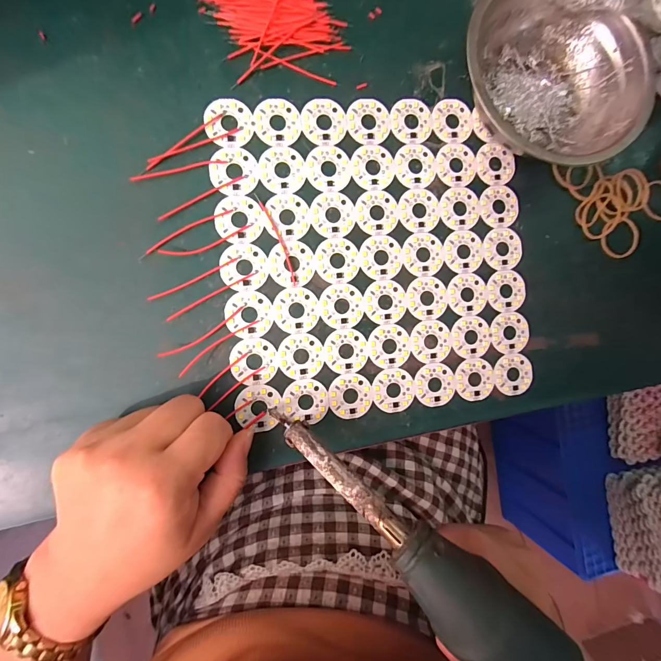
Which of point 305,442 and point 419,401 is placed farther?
point 419,401

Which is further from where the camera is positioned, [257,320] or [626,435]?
[626,435]

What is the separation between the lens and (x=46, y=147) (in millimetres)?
210

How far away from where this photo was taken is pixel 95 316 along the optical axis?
21.4 centimetres

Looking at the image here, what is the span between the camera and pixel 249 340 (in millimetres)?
230

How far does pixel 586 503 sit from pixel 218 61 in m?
1.063

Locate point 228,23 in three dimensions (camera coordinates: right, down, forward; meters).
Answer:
(-0.064, -0.193, 0.221)

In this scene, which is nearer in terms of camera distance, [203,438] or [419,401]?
[203,438]

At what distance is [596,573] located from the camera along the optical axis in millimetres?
819

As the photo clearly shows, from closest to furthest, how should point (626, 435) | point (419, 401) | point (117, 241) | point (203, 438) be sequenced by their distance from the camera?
point (203, 438), point (117, 241), point (419, 401), point (626, 435)

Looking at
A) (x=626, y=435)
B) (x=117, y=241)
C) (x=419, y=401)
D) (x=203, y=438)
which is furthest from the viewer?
(x=626, y=435)

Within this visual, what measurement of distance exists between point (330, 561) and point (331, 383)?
0.150m

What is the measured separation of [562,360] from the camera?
0.876ft

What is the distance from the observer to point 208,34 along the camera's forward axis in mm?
224

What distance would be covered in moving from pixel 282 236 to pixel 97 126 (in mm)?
128

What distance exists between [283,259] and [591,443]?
926 mm

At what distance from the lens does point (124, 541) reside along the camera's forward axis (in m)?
0.170

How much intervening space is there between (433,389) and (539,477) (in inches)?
33.67

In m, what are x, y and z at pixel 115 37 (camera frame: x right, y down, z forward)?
(-0.131, -0.179, 0.214)

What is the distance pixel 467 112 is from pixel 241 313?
0.697 feet

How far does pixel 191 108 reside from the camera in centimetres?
22.5

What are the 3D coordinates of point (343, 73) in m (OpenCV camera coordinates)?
(0.009, -0.174, 0.238)

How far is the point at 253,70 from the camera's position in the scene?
0.228 meters
